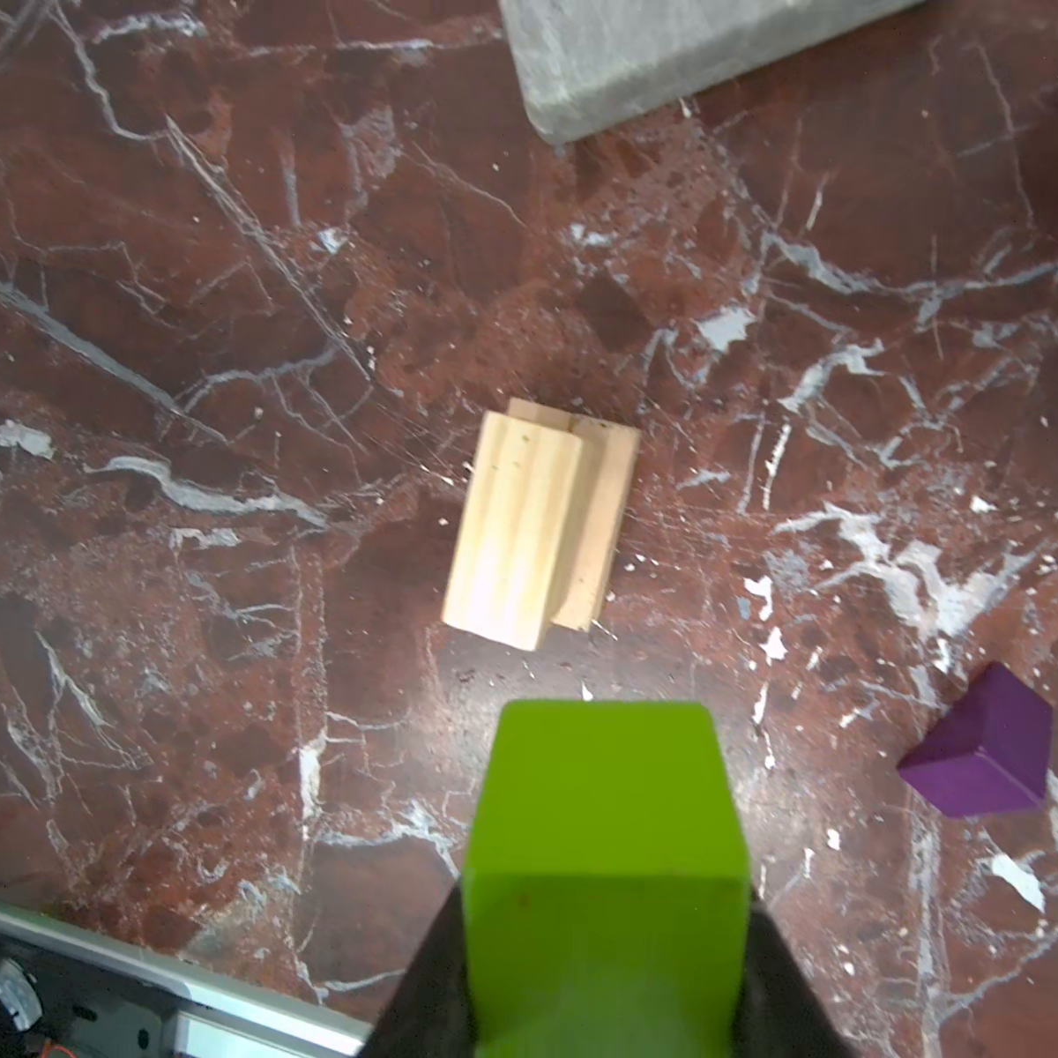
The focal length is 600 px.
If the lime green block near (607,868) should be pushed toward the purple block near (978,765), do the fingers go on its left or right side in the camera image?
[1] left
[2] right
[1]
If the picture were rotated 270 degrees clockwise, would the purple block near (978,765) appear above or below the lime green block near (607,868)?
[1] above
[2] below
[1]
